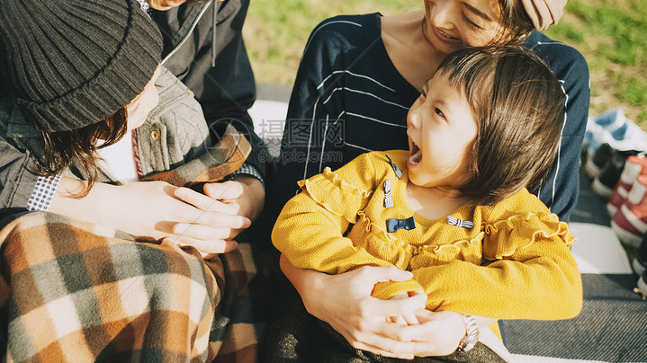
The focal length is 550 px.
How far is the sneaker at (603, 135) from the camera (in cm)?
322.7
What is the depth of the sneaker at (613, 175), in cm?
296.7
